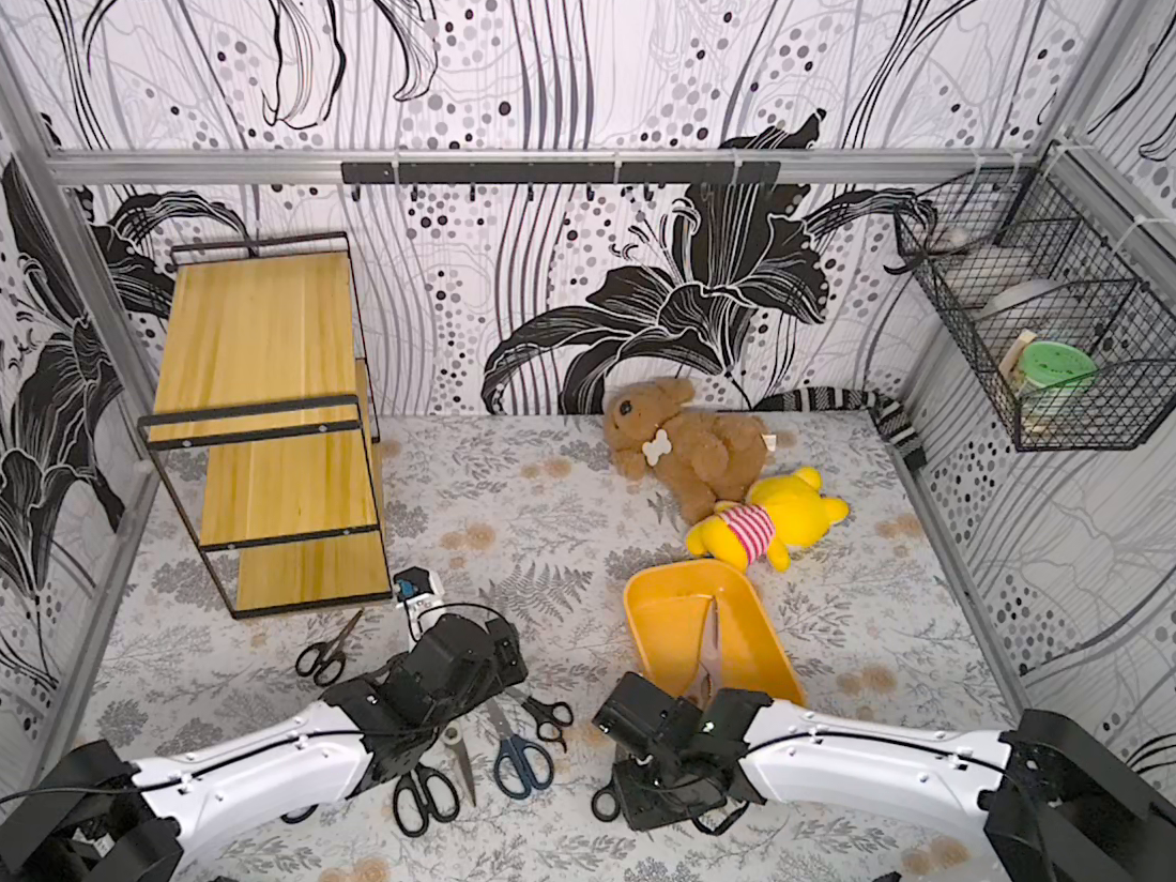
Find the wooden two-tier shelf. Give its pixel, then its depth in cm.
(271, 457), 95.7 cm
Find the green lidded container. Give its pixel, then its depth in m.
(1045, 371), 0.798 m
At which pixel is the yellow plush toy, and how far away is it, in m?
(775, 518), 1.030 m
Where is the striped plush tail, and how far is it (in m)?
(797, 398), 1.238 m
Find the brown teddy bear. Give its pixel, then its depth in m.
(705, 461), 1.034 m
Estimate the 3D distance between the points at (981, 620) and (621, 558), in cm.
48.9
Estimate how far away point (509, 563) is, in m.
1.068
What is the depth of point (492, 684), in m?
0.685
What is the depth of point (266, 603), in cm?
103.7
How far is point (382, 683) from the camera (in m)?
0.679
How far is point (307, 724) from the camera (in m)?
0.581
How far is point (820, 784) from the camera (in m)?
0.555
